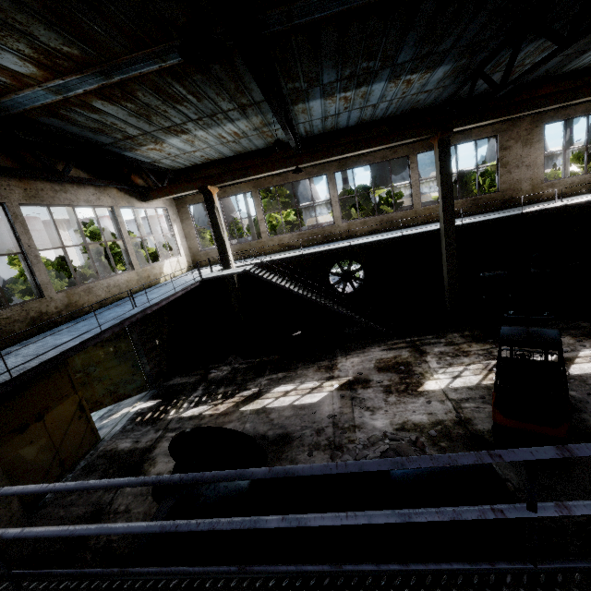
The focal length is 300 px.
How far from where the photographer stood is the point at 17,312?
7.66 metres

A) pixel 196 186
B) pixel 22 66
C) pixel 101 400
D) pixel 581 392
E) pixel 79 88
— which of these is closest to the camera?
pixel 22 66

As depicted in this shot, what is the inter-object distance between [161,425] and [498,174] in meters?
18.3

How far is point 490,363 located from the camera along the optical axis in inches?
378

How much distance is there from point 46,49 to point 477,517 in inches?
353

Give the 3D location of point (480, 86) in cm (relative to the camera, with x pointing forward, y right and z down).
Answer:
(1266, 793, -896)

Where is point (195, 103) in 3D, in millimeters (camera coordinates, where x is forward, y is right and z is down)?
(9078, -3078, -5887)

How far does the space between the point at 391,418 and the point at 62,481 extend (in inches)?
368

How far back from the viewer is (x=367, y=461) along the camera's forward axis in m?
1.17

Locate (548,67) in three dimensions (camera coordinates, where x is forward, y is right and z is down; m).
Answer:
(12.10, 10.34, -9.32)

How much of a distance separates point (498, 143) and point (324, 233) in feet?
30.2

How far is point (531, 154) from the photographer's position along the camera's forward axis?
1409 cm

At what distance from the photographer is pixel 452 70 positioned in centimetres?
1048

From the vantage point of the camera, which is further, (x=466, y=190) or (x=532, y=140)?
(x=466, y=190)

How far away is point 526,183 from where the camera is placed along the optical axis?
14.4m

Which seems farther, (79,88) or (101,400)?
(101,400)

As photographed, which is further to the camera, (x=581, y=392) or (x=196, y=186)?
(x=196, y=186)

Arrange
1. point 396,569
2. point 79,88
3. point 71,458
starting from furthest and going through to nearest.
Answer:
point 71,458 → point 79,88 → point 396,569

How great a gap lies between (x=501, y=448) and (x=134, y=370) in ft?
41.0

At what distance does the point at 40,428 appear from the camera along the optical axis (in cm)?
805

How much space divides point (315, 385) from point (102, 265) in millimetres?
42807

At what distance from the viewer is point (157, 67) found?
6.96 metres

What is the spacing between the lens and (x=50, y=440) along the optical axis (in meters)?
8.25
